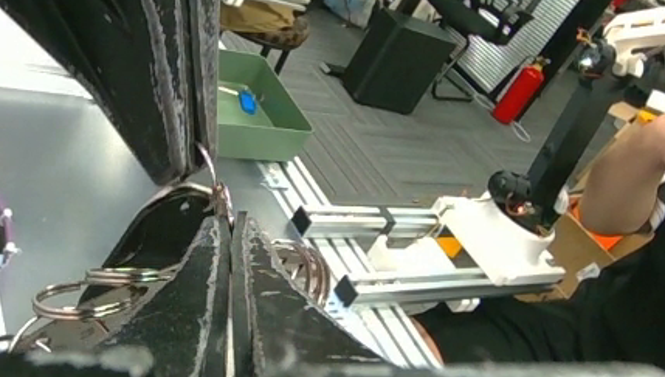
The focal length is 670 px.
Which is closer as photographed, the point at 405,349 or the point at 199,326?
the point at 199,326

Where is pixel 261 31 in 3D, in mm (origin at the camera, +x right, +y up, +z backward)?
(-167, 361, -1516)

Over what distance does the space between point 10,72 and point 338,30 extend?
11.166ft

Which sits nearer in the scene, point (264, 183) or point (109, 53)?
point (109, 53)

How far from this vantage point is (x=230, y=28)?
1437 mm

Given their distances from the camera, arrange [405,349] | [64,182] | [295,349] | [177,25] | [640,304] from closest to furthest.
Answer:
[295,349] → [177,25] → [64,182] → [405,349] → [640,304]

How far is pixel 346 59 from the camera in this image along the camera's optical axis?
3.75m

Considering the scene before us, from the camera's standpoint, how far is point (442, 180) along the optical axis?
313.7 cm

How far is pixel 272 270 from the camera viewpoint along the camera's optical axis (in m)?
0.11

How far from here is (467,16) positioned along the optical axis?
12.919ft

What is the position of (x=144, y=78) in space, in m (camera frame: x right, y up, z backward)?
(-0.040, 0.023, -0.136)

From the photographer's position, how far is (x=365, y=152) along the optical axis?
2.94 metres

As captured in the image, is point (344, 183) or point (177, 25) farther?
point (344, 183)

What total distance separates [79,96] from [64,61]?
2.429 feet

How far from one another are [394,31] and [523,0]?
1.22 metres

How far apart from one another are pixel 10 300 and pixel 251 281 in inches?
20.74

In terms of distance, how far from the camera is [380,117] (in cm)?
335.4

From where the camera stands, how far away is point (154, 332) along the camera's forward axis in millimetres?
82

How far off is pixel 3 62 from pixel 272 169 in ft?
1.24

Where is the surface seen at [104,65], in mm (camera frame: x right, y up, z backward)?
(-51, 27, -144)

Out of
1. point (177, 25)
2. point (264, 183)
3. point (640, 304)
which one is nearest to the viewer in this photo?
point (177, 25)

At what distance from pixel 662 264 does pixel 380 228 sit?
0.36m

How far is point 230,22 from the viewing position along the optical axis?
1.43 meters
